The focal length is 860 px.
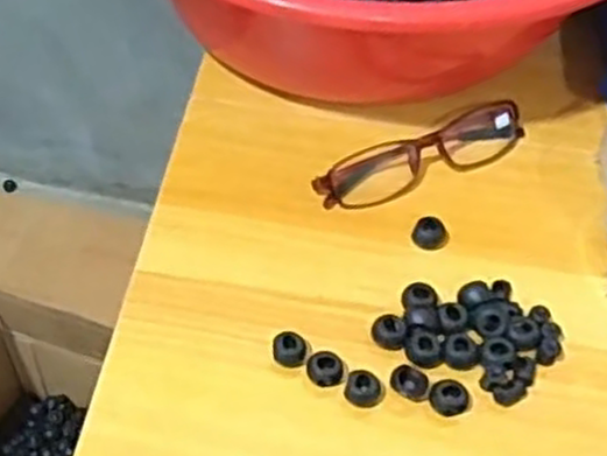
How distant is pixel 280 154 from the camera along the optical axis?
52.9 centimetres

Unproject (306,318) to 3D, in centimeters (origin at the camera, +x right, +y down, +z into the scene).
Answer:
(-0.1, 4.8, 46.2)

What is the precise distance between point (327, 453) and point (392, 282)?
103 millimetres

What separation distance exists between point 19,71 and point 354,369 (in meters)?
0.70

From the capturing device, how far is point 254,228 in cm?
49.7

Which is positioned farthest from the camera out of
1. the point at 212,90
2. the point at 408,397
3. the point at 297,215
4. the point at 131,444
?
the point at 212,90

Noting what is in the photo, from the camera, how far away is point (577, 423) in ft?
1.46

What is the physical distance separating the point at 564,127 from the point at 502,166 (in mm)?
49

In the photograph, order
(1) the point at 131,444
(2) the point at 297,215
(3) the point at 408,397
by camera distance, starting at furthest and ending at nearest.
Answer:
(2) the point at 297,215 → (3) the point at 408,397 → (1) the point at 131,444

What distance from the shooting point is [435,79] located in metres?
0.57

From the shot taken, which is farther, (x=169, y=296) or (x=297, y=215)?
(x=297, y=215)

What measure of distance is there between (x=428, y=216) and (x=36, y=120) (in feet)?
2.23

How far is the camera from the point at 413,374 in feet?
1.45

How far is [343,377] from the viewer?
17.17 inches

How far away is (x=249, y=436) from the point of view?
42.1 centimetres

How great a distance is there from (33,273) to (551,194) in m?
0.69

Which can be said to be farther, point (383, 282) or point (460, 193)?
point (460, 193)

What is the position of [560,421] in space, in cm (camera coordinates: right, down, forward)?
(11.9, 9.4, 44.5)

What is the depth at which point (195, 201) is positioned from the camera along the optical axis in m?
0.50

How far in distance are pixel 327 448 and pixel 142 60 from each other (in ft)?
2.17

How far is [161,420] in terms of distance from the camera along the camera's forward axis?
0.41 meters

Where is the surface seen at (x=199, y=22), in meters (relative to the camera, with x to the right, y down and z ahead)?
(-0.069, -0.130, 0.556)

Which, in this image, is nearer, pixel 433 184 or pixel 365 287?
pixel 365 287
